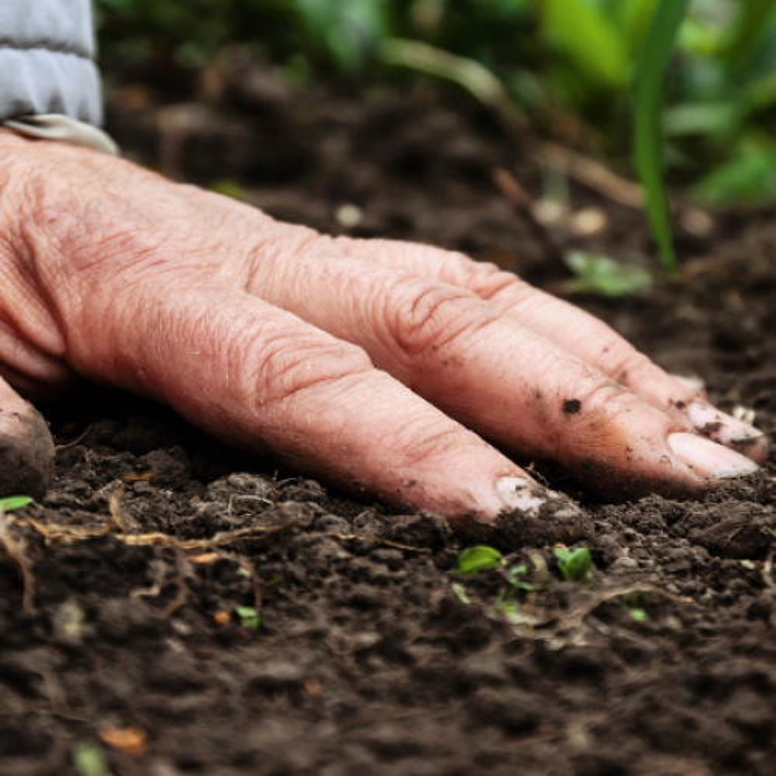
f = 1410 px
How far is the small green sprout seen at (606, 277) from me, looking through this camera? Use cm. No need to be exact. Leave out the unit. -> 33
Distance of the surface at (415, 629) from camera < 30 cm? Write 1 for yes and 0 for no. -> 1
What's the camera depth reading for the surface at (266, 627)? Use cm. No need to be exact. Leave out the unit. -> 18
